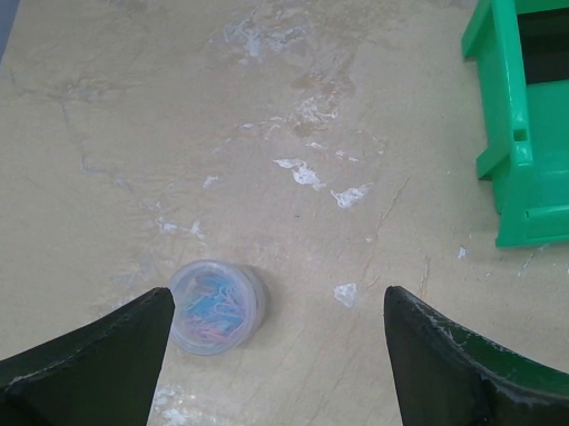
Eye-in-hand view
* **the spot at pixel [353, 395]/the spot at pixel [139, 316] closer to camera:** The spot at pixel [139, 316].
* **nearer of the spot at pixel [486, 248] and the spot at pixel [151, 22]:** The spot at pixel [486, 248].
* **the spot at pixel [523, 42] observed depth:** 30.3 centimeters.
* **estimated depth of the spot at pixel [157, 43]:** 36.3 centimeters.
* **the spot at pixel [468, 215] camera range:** 29.7 centimeters.
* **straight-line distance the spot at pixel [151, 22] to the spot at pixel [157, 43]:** 2.0 centimeters.
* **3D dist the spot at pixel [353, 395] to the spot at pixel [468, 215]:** 14.8 centimeters.
